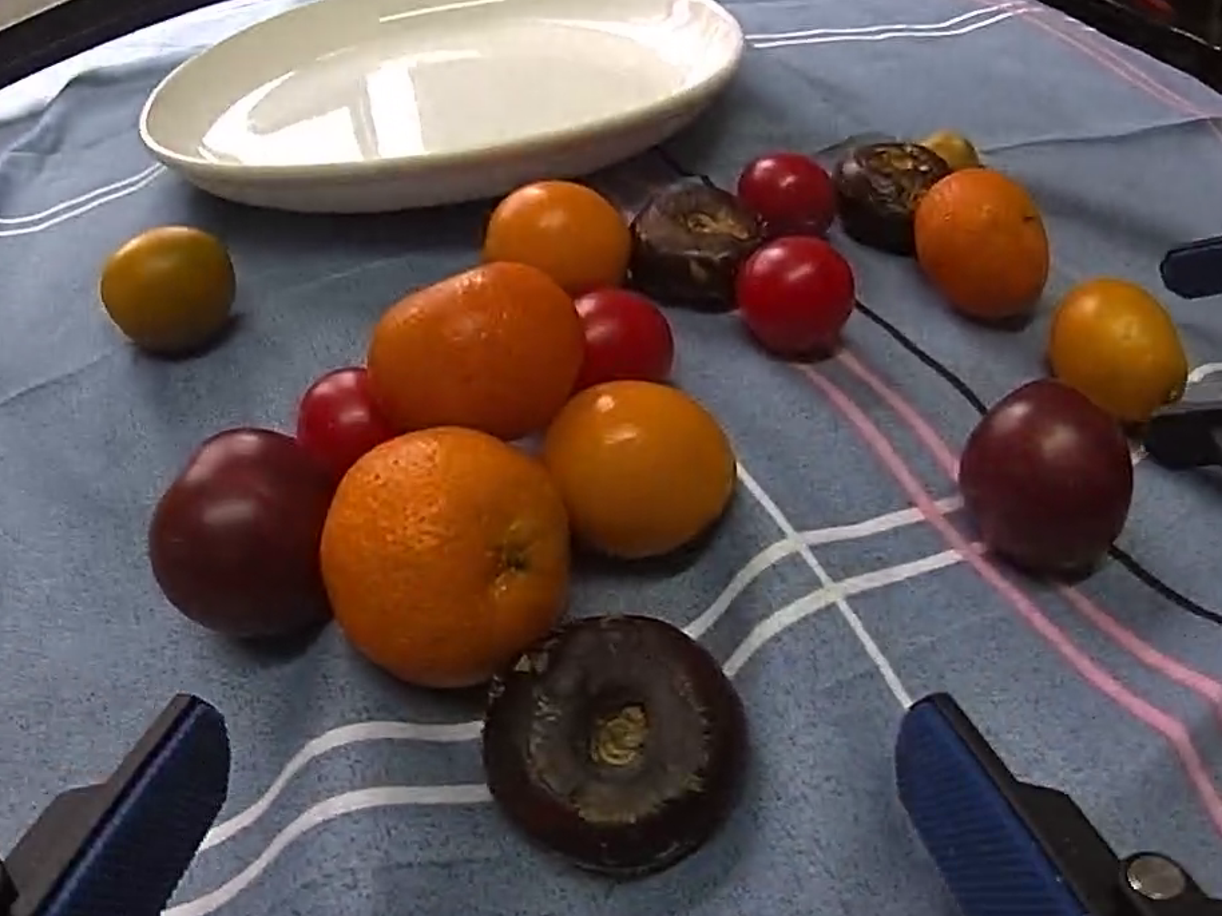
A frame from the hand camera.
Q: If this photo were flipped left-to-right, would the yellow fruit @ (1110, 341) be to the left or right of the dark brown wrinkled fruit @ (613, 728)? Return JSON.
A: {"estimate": "left"}
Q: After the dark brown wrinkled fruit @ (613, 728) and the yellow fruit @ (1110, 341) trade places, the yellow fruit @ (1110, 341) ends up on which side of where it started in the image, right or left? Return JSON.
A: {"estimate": "left"}
